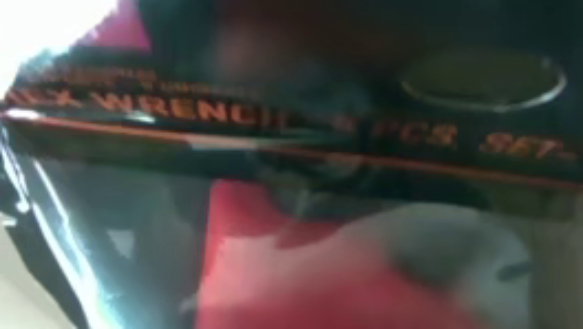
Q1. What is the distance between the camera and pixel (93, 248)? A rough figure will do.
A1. 0.07 m.

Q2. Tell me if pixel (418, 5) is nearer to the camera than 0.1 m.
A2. Yes.

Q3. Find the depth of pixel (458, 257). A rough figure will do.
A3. 0.07 m.

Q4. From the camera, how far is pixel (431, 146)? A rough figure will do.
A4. 0.06 m.

